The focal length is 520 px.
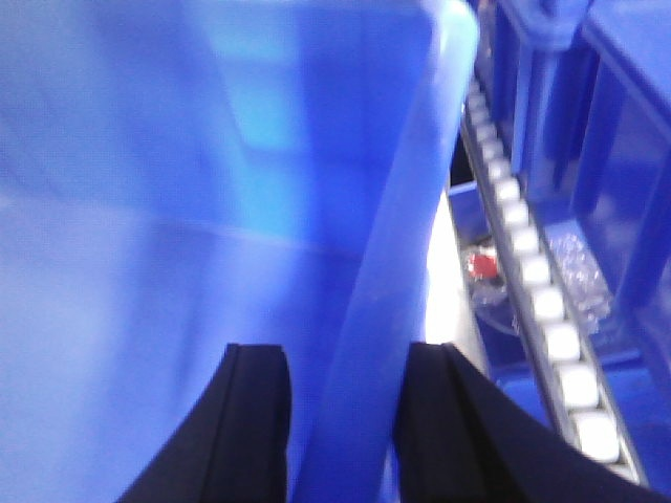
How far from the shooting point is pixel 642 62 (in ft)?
0.928

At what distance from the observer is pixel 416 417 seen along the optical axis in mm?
89

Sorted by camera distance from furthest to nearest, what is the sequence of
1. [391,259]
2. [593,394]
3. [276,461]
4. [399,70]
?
[593,394] > [399,70] > [391,259] > [276,461]

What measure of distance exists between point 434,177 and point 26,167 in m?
0.275

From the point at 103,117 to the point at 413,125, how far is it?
174 millimetres

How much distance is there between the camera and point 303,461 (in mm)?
105

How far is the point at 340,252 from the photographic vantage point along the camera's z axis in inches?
12.60

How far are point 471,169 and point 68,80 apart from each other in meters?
0.434

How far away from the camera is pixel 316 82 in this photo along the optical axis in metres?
0.228

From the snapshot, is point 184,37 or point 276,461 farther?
point 184,37

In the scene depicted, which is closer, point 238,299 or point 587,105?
point 238,299

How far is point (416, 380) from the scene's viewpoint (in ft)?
0.326

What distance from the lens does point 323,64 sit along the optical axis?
0.731ft

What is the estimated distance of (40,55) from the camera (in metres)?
0.245

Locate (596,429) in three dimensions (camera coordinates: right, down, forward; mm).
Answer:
(168, 125, 333)

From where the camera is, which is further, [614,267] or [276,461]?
[614,267]

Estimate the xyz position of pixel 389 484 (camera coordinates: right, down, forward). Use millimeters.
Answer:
(11, 48, 99)

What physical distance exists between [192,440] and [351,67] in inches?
7.06

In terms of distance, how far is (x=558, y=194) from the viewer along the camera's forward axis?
1.536 ft

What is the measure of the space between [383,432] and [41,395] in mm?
253

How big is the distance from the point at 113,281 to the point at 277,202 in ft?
0.374

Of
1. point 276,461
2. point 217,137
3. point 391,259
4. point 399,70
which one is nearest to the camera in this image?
point 276,461

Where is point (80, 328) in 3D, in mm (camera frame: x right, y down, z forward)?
(-148, 55, 306)
